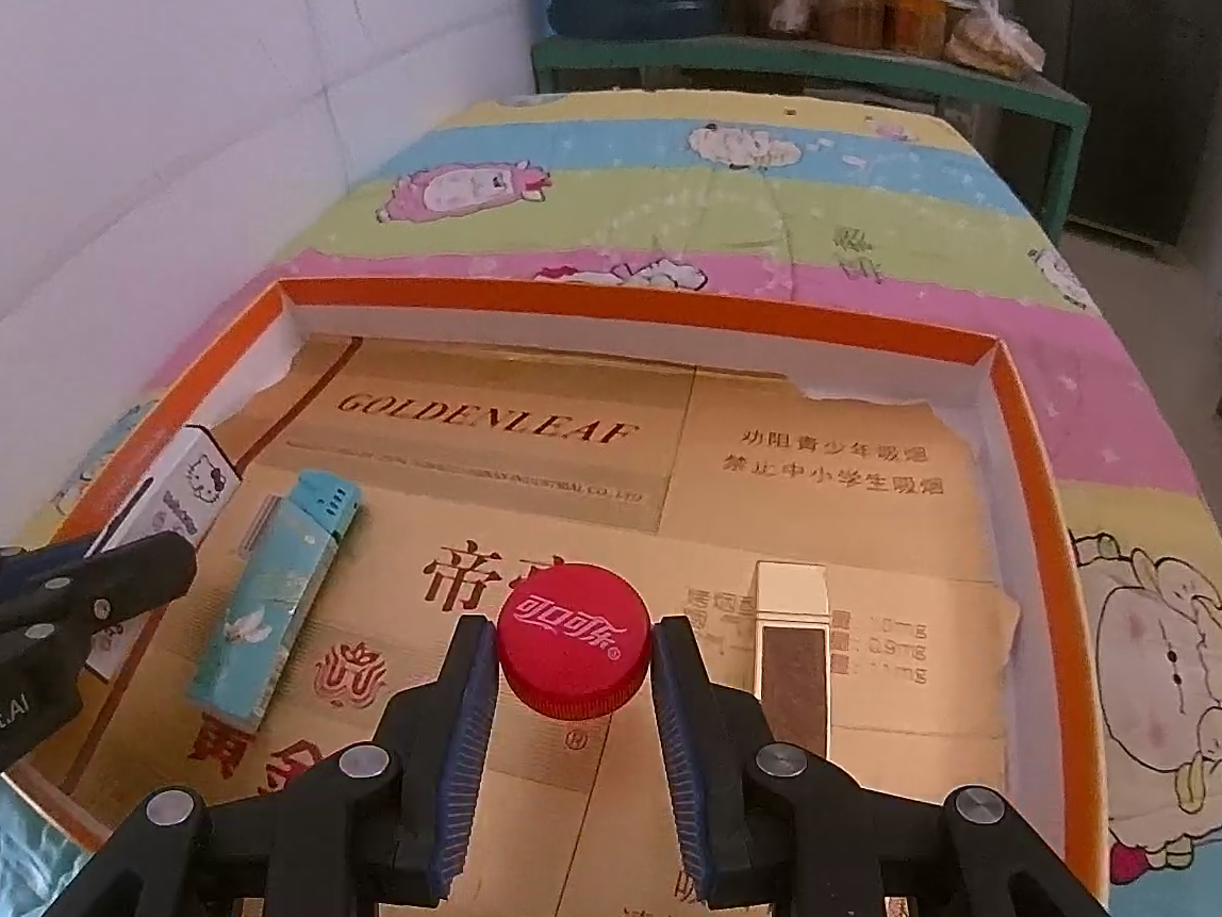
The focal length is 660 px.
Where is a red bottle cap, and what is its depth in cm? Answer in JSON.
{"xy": [576, 651], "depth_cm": 11.7}
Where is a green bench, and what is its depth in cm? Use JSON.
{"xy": [804, 54], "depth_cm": 71.6}
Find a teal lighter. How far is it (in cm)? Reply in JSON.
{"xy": [282, 588], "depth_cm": 16.9}
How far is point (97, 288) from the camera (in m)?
0.259
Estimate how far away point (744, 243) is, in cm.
32.2
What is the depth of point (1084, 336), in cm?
25.3
